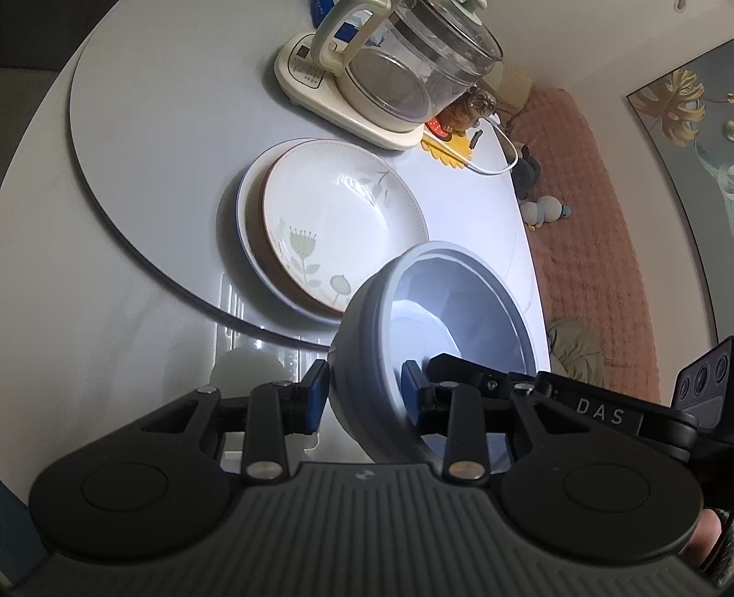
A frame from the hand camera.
Looking at this photo, what's the depth of the pink-covered seat seen at (595, 205)? around 1.378 meters
Which is closer: the grey turntable seen at (160, 137), pixel (550, 103)? the grey turntable seen at (160, 137)
How far is the grey turntable seen at (160, 137) to the pink-covered seat seen at (595, 205)? around 1.721 meters
how far away is the floral plate seen at (340, 220) from the camera in this shot around 0.346 meters
